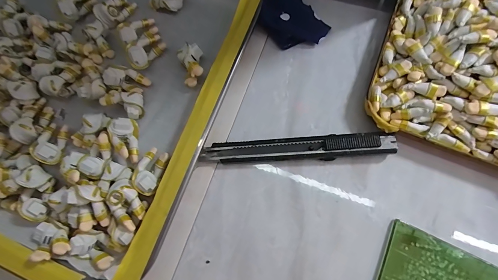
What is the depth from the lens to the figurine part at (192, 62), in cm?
19.6
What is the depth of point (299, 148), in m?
0.170
